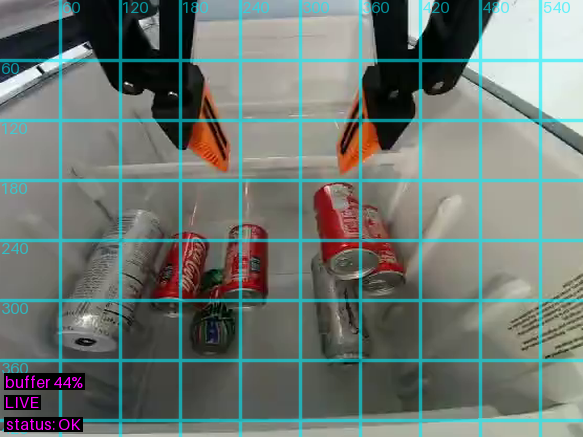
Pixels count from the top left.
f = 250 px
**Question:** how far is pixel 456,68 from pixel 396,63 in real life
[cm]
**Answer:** 2.7 cm

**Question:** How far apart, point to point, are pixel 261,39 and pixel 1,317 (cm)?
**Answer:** 57.4 cm

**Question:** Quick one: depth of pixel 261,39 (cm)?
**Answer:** 49.7 cm

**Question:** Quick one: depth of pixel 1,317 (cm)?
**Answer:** 19.2 cm

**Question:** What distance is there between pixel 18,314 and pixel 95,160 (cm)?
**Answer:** 19.0 cm

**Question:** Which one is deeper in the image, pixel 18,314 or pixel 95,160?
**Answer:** Pixel 95,160

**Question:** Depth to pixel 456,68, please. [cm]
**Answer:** 10.6 cm

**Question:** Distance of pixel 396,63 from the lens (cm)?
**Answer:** 10.3 cm

